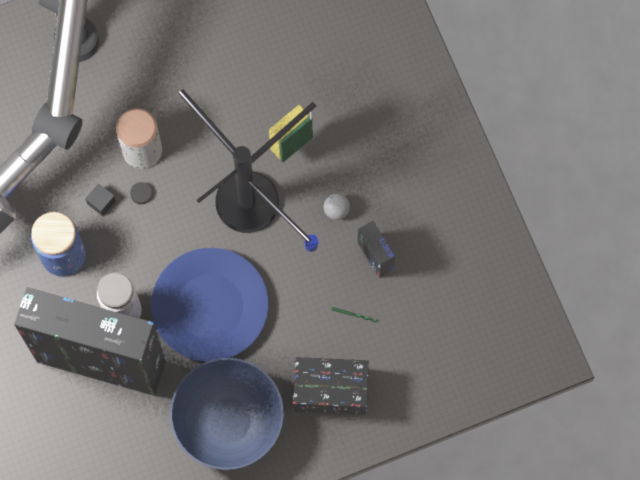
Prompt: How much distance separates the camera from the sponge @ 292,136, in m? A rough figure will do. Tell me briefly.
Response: I'd say 3.4 metres.

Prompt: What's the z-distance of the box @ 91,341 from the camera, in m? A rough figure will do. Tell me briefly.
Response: Close to 3.1 metres.

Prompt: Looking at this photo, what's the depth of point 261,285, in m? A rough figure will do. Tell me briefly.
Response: 3.4 metres.

